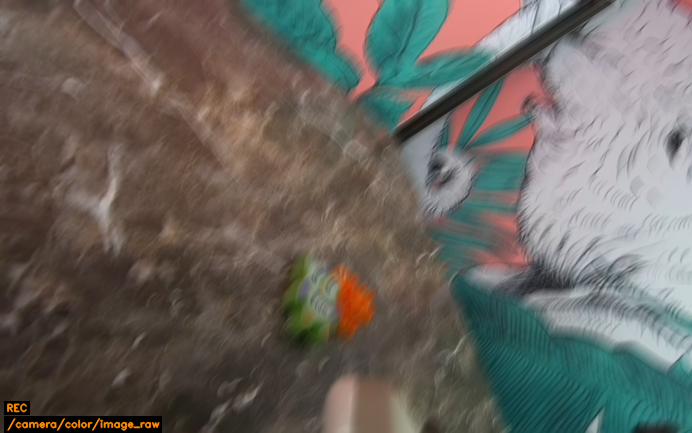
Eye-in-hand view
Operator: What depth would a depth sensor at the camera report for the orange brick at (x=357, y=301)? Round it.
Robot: 0.36 m.
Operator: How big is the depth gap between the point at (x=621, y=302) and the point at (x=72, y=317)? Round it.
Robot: 0.40 m.
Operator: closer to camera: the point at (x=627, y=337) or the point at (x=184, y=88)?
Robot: The point at (x=184, y=88).
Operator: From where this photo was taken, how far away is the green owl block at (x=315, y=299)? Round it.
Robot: 0.31 m.
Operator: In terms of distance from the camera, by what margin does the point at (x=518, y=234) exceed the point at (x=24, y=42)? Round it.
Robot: 0.48 m.
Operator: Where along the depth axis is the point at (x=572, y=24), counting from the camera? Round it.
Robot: 0.72 m.
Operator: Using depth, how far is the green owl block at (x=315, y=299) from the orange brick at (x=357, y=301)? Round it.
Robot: 0.07 m.
